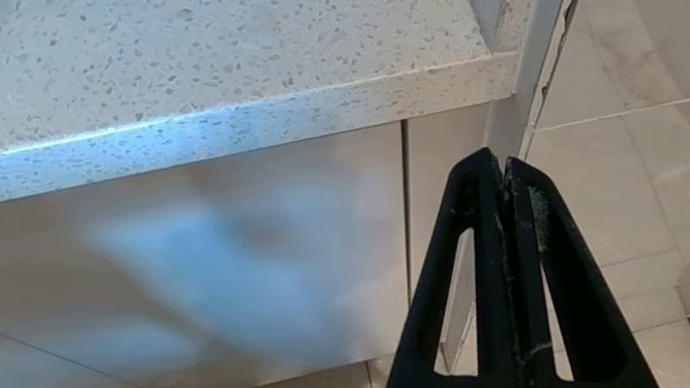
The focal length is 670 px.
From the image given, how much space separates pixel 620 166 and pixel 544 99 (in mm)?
122

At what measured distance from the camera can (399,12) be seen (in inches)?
12.10

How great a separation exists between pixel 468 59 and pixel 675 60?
0.308ft

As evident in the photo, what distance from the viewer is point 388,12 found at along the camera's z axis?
30.8cm

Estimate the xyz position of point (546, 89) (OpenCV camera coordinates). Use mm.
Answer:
(89, -46, 286)

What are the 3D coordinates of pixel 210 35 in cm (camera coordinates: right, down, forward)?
(-5.9, -7.1, 31.3)

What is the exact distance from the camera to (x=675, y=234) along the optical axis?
0.545 m

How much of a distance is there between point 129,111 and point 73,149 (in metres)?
0.028

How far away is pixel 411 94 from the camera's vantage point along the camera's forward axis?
0.306 meters

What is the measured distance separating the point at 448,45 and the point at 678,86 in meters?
0.115

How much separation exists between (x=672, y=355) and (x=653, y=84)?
0.763 meters

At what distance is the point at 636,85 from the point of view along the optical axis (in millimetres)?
299

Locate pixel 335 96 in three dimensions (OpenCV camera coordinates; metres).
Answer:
(-0.003, -0.043, 0.300)

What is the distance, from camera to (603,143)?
352 millimetres

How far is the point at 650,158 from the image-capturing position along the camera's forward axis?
15.01 inches

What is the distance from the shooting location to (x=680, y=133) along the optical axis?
0.359 m

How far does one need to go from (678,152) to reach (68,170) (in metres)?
0.329

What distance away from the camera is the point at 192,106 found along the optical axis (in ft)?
0.976
